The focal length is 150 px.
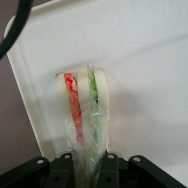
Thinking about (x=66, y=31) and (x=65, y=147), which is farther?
(x=65, y=147)

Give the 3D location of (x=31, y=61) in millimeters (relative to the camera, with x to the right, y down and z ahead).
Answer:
(-75, -40, 187)

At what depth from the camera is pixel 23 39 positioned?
18.3 centimetres

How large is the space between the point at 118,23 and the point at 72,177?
0.491ft

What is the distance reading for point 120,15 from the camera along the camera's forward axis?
159 millimetres

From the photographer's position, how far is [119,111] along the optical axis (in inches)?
7.06

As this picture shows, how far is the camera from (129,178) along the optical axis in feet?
0.340

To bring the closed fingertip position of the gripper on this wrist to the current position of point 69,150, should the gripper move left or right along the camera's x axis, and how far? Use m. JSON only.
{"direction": "left", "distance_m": 0.018}

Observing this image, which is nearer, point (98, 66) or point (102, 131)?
point (102, 131)

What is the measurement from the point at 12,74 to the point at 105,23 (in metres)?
0.133

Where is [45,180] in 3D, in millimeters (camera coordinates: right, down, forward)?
(-27, 49, 86)

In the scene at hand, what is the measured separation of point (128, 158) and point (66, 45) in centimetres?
15.6

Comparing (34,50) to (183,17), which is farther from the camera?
(34,50)

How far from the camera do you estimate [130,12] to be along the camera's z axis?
0.516 feet

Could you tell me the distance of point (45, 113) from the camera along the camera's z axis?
0.197 meters

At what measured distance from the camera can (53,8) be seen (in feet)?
0.568

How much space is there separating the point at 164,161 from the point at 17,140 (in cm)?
19.9

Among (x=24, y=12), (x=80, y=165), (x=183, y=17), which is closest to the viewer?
(x=80, y=165)

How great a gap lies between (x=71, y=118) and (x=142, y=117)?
3.31 inches

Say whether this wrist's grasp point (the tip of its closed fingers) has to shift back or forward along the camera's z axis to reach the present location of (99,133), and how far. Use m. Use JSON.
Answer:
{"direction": "back", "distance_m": 0.037}

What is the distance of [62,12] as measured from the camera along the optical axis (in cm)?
17.0

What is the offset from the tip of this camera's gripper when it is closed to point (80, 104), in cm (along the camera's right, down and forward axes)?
(-0.9, -4.5, -2.3)

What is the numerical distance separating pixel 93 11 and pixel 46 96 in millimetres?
113

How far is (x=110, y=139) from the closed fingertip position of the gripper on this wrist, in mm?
34

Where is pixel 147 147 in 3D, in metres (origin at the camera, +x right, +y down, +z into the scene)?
(0.065, 0.065, 0.181)

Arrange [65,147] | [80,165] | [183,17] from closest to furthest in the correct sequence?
1. [80,165]
2. [183,17]
3. [65,147]

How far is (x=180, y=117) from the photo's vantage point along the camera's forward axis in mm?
167
